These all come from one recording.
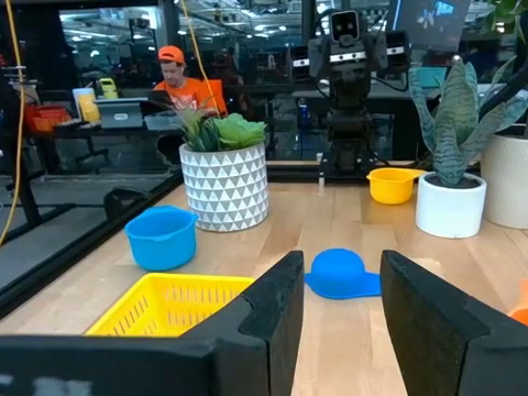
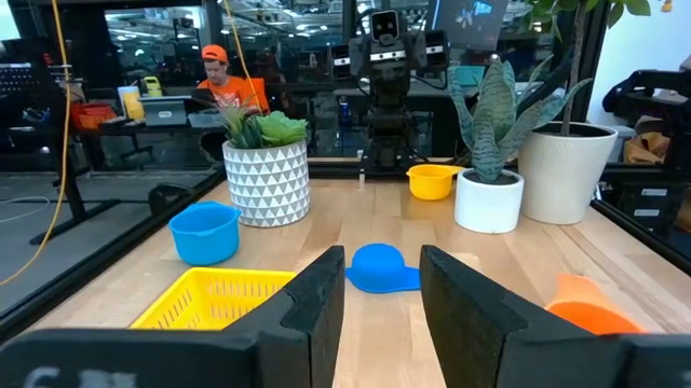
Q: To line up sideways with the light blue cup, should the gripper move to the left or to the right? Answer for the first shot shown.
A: Left.
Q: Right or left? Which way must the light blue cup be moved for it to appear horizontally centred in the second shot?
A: Right.
